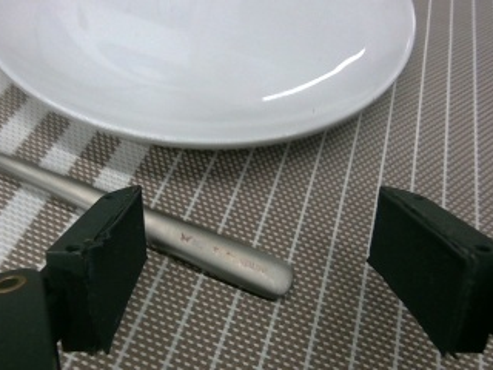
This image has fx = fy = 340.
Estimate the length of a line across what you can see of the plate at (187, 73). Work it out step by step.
Real size: about 14.6 cm
Edge pixels: (8, 74), (398, 74)
Size in pixels = 398 - 8 = 390 px
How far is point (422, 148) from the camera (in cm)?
14.0
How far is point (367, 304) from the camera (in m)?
0.11
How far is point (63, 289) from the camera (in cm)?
6.1
